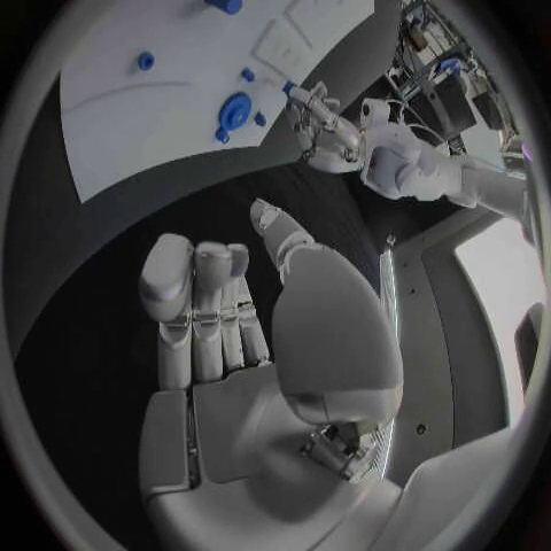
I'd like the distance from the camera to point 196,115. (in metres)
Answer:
About 0.16 m.
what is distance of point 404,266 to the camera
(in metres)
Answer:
About 1.99 m from the camera.
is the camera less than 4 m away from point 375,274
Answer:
yep
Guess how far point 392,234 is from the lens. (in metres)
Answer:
It's 2.41 m away.
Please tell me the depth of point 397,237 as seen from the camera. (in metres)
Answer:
Roughly 2.36 m.
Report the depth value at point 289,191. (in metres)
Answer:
Somewhere near 1.15 m.
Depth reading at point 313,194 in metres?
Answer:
Roughly 1.41 m.
